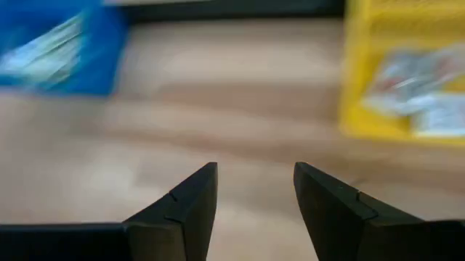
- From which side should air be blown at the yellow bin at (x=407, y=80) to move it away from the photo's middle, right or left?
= left
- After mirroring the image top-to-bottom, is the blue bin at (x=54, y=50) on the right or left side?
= left
